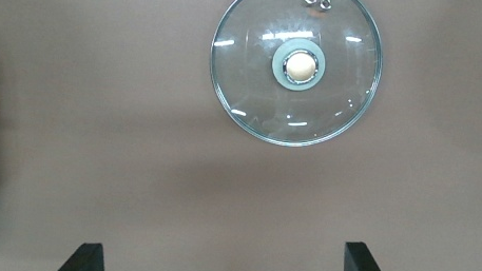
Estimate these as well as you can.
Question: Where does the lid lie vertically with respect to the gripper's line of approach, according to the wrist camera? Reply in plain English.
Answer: Target offset 7.9 cm up.

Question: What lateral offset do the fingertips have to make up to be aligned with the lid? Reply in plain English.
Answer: It comes to 6.9 cm to the right.

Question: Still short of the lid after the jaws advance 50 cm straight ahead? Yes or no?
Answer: No

